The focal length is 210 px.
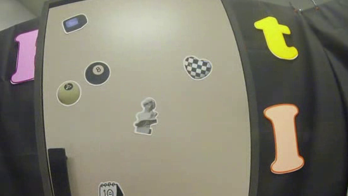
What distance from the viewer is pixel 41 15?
0.35m

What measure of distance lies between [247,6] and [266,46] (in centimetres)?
26.1

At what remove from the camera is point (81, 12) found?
14.08 inches

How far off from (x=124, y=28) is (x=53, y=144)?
0.27m

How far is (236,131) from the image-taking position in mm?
330

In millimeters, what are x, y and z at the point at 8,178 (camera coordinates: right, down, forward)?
(-697, 354, 608)

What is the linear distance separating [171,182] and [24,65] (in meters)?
0.89

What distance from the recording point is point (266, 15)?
89.8cm

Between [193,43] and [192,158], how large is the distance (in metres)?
0.22

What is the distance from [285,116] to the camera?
2.484 feet

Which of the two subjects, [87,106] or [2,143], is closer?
[87,106]

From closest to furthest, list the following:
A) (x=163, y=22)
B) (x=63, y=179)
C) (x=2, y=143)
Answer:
(x=63, y=179)
(x=163, y=22)
(x=2, y=143)

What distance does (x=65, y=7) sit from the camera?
359 mm

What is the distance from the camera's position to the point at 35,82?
0.32 meters

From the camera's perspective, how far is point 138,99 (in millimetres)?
328

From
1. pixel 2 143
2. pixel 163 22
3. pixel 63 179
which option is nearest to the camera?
pixel 63 179

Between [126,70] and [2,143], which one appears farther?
[2,143]

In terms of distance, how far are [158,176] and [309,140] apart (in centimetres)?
73.8

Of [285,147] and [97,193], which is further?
[285,147]

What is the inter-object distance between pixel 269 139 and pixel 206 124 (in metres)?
0.55

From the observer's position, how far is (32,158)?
65.4 cm

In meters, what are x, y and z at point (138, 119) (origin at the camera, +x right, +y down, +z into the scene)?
(-0.055, 0.037, 0.321)

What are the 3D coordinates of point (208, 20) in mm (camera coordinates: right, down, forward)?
(70, -172, 371)
